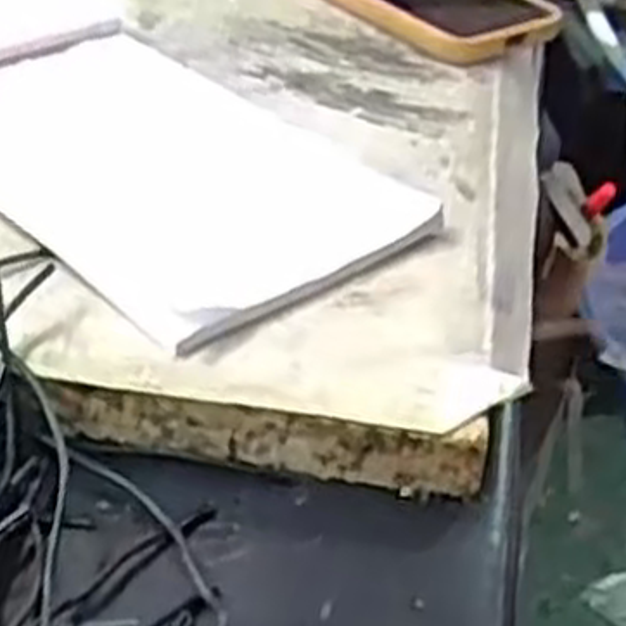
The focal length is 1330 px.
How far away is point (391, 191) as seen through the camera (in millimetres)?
509

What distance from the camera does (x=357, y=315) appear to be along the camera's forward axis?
45.2 cm

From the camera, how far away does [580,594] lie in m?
1.349

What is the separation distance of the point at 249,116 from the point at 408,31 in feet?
0.351

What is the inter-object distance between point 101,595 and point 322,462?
0.082m

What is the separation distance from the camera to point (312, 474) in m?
0.420

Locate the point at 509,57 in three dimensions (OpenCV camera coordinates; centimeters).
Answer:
(9.1, -11.9, 62.8)

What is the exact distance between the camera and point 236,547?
388mm

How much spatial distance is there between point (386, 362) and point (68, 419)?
0.340 ft

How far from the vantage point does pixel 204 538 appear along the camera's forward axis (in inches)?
15.44

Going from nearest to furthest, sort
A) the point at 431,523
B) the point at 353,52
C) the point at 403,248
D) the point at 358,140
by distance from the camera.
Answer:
the point at 431,523, the point at 403,248, the point at 358,140, the point at 353,52

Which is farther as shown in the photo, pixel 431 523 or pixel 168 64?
pixel 168 64

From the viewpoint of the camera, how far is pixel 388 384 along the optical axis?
1.375ft

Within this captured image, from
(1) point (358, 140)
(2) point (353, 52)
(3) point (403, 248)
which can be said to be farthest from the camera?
(2) point (353, 52)

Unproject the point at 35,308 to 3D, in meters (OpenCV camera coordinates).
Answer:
(-0.094, -0.001, 0.444)

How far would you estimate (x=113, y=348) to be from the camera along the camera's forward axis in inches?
16.58

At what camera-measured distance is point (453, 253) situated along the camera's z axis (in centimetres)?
48.6

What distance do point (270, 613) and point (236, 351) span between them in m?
0.090

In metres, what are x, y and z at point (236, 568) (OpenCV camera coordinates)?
(-0.022, 0.073, 0.381)

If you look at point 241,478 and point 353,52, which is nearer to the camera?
point 241,478
